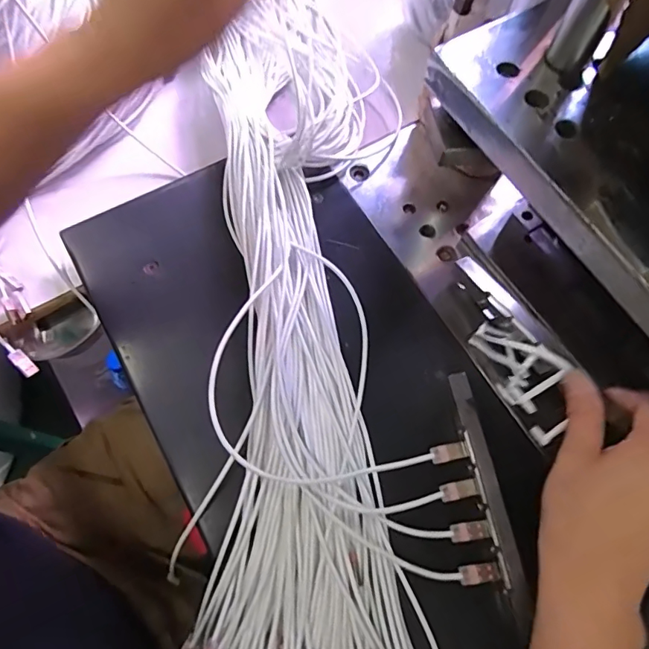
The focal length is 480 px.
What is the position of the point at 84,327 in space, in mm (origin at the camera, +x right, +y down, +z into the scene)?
(-541, 8, 1083)

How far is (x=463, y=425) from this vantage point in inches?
14.83

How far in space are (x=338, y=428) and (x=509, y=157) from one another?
223 millimetres

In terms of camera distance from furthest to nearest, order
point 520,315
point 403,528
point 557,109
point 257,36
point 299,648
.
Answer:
point 257,36 > point 520,315 > point 403,528 > point 299,648 > point 557,109

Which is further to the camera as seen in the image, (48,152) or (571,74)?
(48,152)

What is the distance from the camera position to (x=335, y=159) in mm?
468

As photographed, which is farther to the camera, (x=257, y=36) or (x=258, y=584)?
(x=257, y=36)

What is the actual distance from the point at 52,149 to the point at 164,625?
1.321 feet

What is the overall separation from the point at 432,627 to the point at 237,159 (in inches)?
16.13

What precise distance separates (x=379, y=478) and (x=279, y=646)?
127 millimetres

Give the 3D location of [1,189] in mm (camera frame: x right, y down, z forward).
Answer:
(-217, -91, 323)

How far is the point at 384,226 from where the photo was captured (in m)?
0.629

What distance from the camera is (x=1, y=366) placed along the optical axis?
40.79 inches

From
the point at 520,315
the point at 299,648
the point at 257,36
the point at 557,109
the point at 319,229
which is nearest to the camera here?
the point at 557,109

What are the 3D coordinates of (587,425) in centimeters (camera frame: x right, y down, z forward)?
(17.3, 6.6, 31.5)

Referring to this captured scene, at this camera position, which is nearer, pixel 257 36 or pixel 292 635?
pixel 292 635

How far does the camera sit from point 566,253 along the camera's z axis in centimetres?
39.5

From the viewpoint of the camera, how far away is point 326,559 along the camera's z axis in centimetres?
33.2

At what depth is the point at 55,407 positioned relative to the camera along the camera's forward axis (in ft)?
3.303

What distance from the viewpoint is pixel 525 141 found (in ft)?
0.838

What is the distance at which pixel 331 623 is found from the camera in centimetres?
32.2

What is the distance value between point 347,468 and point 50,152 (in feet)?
0.981

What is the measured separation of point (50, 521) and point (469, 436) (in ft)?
1.384
